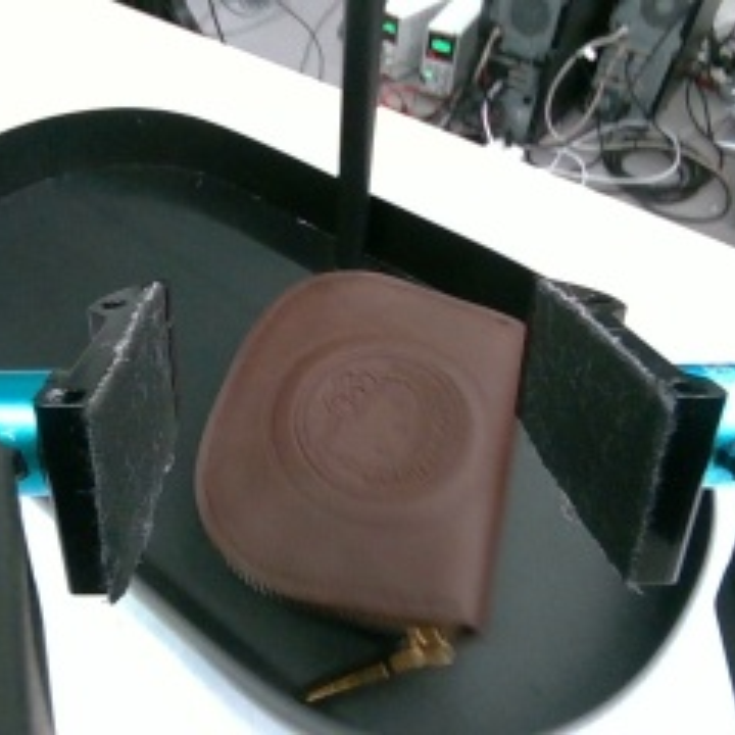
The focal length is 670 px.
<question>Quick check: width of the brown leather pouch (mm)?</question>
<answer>79mm.</answer>
